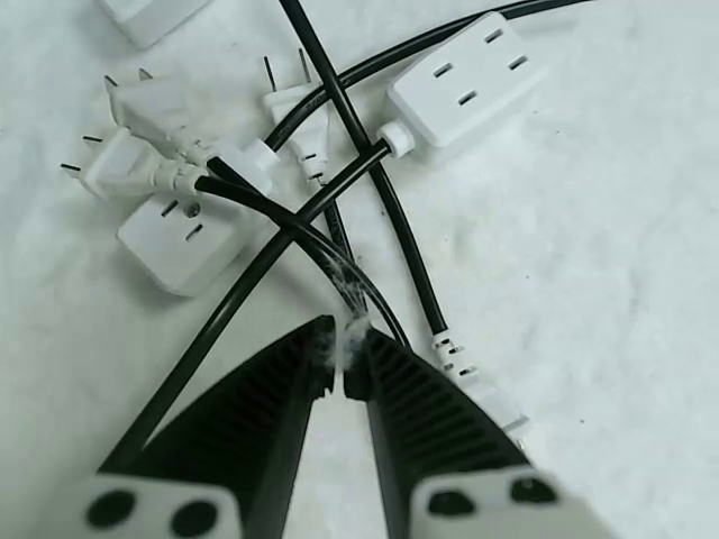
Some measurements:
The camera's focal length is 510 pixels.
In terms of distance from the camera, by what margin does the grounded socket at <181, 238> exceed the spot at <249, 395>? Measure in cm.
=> approx. 6.2 centimetres
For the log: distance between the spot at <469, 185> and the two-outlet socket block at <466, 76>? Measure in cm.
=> approx. 3.7 centimetres
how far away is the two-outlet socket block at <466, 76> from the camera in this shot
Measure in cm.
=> approx. 16.3 centimetres
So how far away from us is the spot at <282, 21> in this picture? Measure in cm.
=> approx. 19.8 centimetres
